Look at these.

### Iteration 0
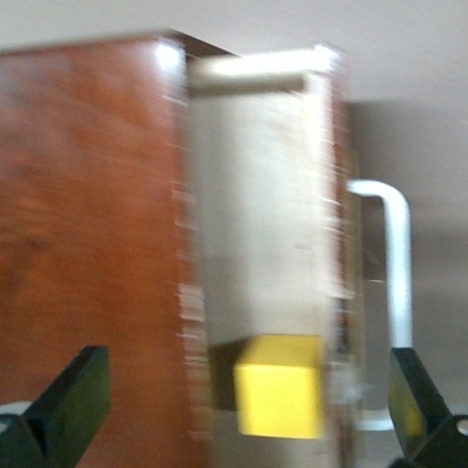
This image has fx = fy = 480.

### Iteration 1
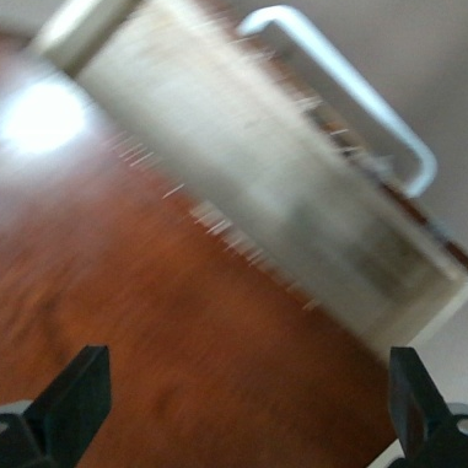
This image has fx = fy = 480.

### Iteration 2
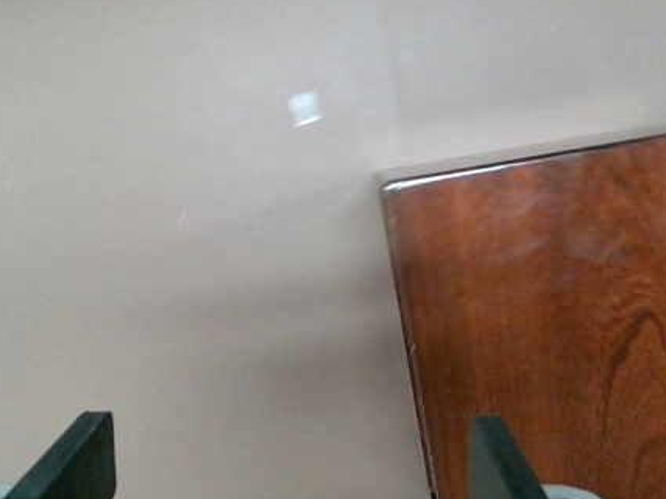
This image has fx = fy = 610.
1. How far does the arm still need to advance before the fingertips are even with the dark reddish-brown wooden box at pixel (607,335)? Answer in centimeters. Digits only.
22.9
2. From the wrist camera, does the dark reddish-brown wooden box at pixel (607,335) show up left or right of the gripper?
right
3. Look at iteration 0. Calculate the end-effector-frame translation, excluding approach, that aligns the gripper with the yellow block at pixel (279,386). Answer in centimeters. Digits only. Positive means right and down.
1.0, 6.9
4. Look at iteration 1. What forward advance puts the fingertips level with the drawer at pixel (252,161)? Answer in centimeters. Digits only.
17.9
